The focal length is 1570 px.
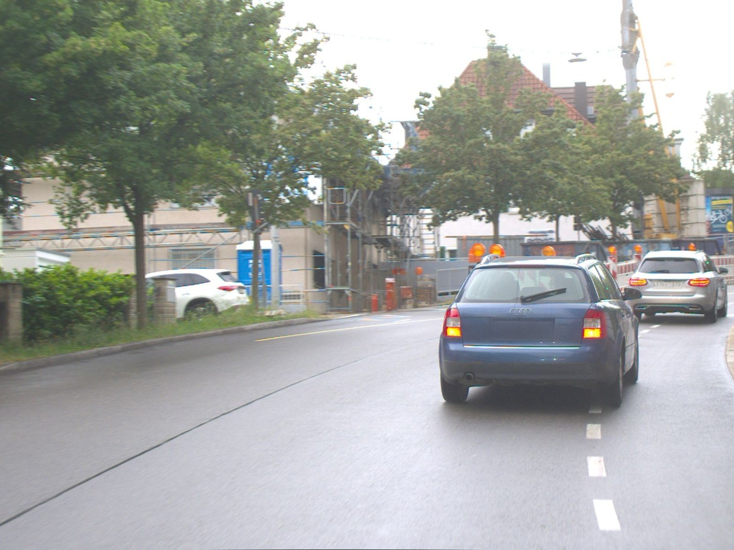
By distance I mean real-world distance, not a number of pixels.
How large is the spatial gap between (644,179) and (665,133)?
1931 mm

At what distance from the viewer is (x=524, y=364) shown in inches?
549

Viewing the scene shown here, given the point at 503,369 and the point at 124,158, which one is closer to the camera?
the point at 503,369

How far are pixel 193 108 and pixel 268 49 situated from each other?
335 centimetres

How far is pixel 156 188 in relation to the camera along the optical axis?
27.6 meters

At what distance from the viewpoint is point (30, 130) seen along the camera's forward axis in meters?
20.5

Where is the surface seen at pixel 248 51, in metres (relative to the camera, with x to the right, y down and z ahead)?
(-2.14, -4.03, 28.43)

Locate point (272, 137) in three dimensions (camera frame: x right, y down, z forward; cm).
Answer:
(-198, -288, 3306)

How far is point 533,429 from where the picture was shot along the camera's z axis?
13636 mm

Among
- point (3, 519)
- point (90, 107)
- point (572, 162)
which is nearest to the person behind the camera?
point (3, 519)

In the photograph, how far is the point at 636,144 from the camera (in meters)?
62.6

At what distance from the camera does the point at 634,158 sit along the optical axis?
60208mm

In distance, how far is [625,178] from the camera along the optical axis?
56.7 metres

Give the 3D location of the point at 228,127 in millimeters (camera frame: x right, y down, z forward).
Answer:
(-2454, -2607, 27805)

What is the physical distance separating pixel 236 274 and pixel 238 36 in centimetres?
1188

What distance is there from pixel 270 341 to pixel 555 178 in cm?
2535

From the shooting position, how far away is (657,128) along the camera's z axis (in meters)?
60.5

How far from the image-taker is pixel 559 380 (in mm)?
13911

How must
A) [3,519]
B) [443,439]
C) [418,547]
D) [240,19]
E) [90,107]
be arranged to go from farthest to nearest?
[240,19] > [90,107] > [443,439] > [3,519] > [418,547]

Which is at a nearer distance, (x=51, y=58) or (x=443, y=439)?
(x=443, y=439)

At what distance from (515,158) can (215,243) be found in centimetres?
997

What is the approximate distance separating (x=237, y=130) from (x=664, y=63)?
40335 millimetres
